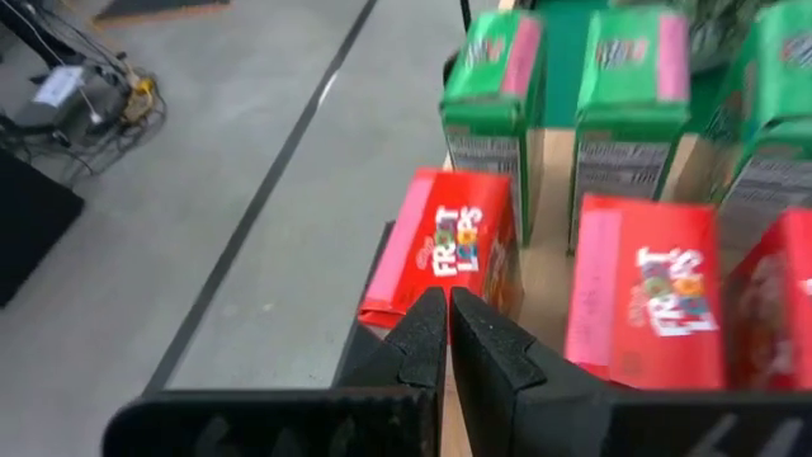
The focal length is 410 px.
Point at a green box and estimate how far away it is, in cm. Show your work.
Position in the image: (491, 105)
Opposite edges: (442, 125), (531, 127)
Apparent span = √((531 − 442)² + (127 − 125)²) = 89 px
True span ≈ 4.1 cm
Distance from the camera = focal length × true span / apparent span = 410 × 4.1 / 89 = 18.9 cm
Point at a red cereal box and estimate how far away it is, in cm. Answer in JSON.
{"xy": [643, 337], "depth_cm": 11.6}
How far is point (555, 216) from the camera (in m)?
0.282
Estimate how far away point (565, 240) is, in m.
0.270
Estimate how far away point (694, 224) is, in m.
0.131
